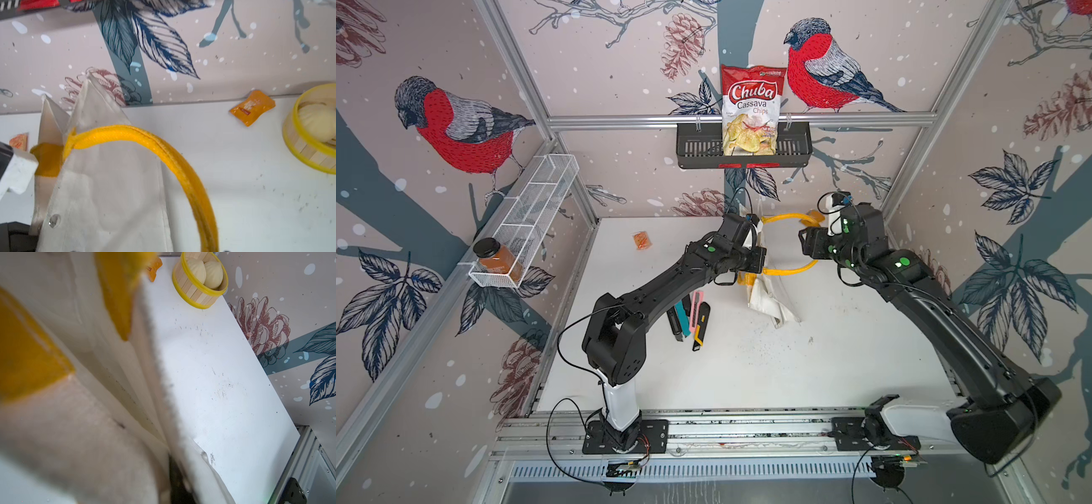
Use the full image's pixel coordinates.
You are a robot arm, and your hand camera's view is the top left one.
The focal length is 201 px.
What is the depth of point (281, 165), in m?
0.420
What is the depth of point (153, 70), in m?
0.557
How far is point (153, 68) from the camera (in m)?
0.553
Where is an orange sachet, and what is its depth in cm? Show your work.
Location: (252, 108)
Endpoints: (239, 119), (267, 95)
Apparent span = √((267 − 239)² + (119 − 95)²) = 37 px
Physical span ≈ 9.5 cm
Depth = focal length × physical span ÷ apparent span = 201 × 9.5 ÷ 37 = 51.6 cm
